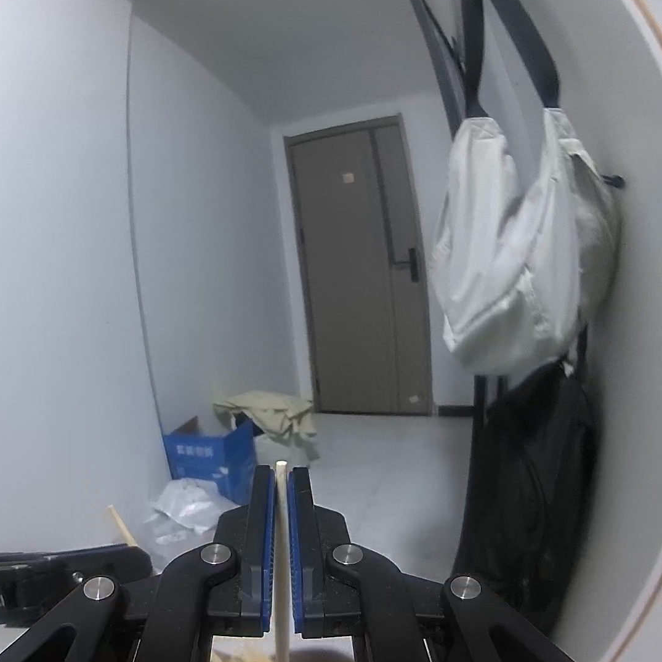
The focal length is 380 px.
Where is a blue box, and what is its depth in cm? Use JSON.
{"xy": [219, 459], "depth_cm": 139.5}
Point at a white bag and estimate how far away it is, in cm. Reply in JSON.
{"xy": [520, 270], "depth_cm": 26.1}
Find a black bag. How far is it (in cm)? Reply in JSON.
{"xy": [534, 451], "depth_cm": 35.1}
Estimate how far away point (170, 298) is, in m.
1.54
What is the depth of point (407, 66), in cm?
183.5
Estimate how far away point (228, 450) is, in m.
1.41
